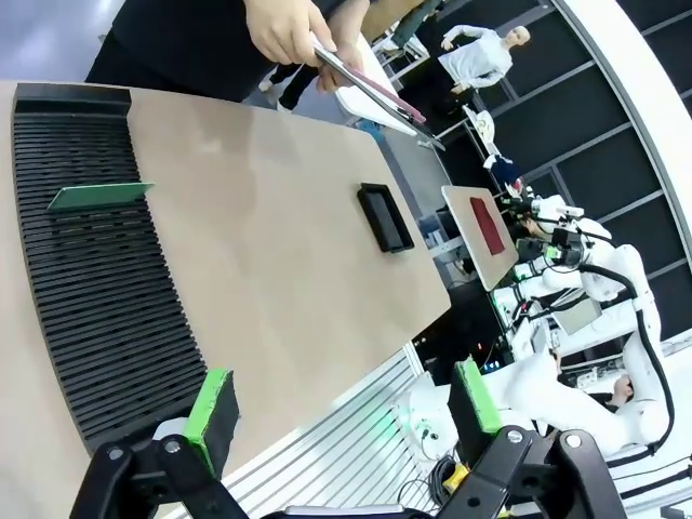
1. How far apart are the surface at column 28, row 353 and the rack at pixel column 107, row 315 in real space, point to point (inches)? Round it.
4 inches
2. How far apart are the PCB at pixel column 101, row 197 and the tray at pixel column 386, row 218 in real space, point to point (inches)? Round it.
29 inches
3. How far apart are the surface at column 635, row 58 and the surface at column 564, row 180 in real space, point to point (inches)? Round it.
69 inches
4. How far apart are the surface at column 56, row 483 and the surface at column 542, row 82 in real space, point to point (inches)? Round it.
199 inches
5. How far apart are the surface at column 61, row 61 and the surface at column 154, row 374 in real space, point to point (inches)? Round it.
65 inches
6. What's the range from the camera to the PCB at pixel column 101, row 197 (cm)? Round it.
38 centimeters
